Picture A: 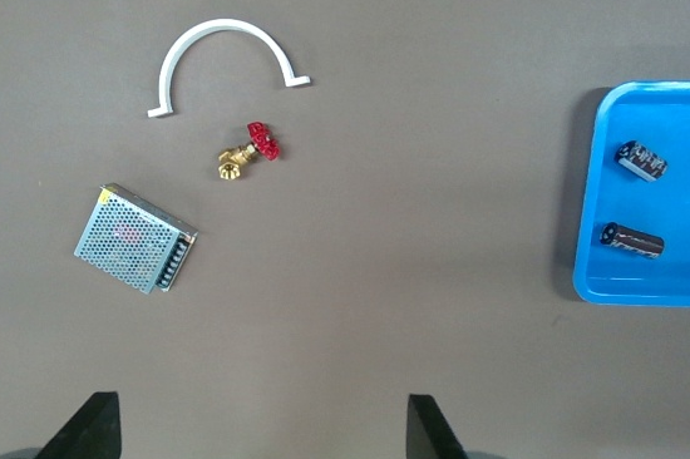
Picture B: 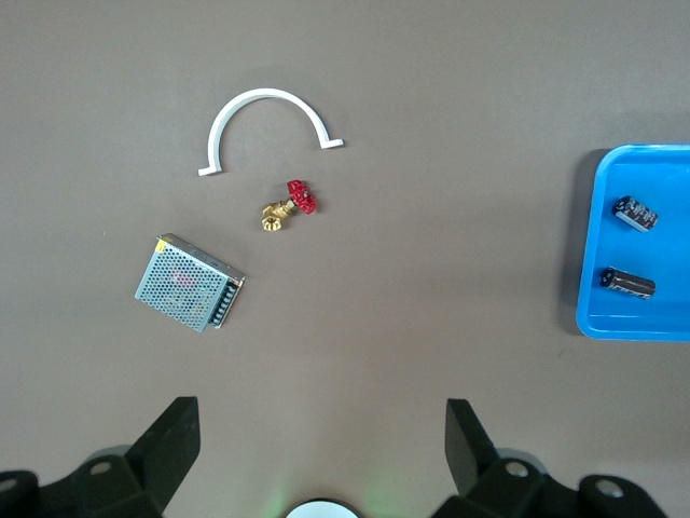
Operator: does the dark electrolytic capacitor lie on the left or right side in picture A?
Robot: right
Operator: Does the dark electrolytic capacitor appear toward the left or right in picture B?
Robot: right
